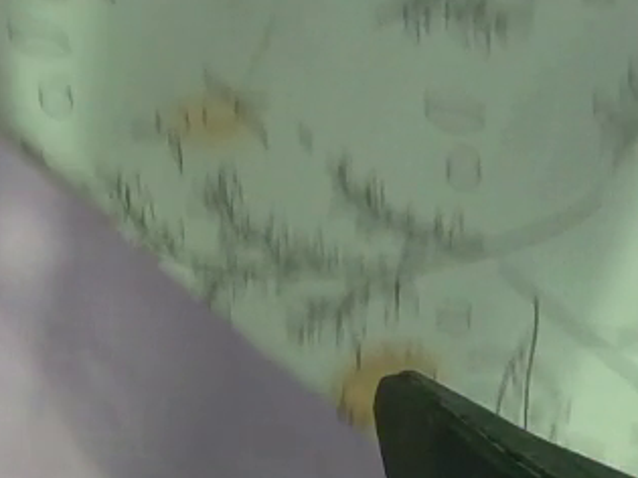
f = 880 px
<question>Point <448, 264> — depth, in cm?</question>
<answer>18</answer>
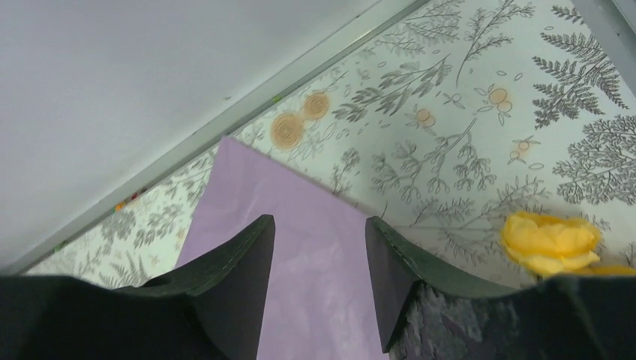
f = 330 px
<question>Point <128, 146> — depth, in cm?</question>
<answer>35</answer>
